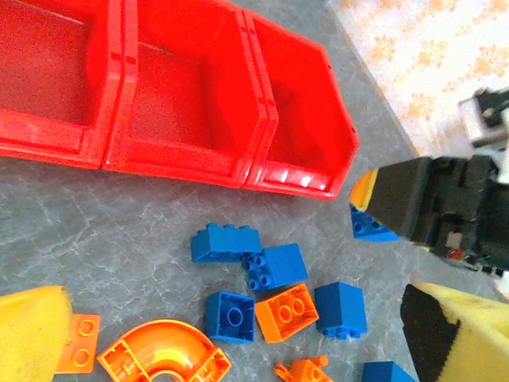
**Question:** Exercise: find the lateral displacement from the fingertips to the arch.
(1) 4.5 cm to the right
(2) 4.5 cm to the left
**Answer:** 2

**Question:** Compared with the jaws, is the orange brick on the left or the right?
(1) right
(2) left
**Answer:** 1

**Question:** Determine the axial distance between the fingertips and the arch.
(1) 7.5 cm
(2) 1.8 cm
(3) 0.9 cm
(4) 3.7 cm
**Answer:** 1

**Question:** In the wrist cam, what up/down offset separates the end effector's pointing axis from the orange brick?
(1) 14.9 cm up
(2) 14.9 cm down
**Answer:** 2

